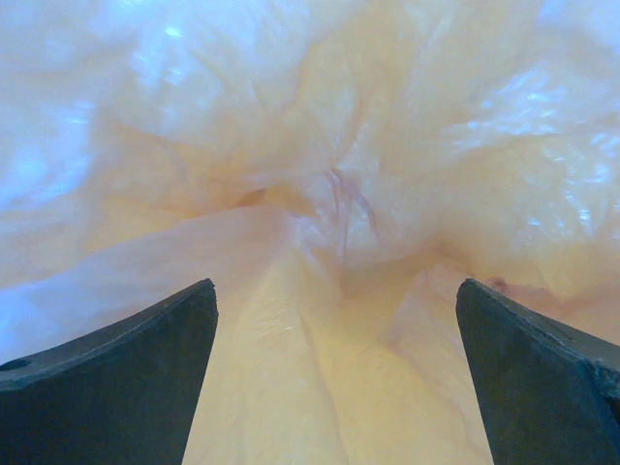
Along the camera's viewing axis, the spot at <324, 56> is 25.1 centimeters out.
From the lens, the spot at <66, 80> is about 29.7 centimeters away.
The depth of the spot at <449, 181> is 26.0 centimeters.
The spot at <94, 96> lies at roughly 29.6 centimeters from the camera.
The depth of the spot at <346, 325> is 30.3 centimeters.
